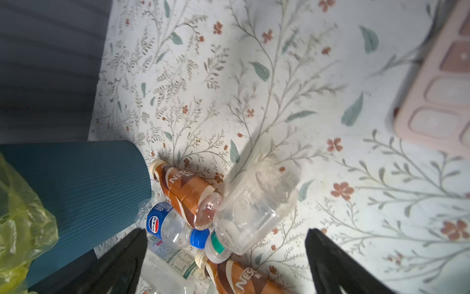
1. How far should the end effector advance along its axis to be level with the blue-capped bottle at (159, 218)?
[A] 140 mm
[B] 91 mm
A
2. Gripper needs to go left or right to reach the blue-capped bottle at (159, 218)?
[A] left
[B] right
A
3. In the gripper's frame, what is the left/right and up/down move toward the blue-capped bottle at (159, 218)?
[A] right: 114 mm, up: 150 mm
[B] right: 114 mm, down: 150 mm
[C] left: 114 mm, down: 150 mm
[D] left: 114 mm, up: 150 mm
C
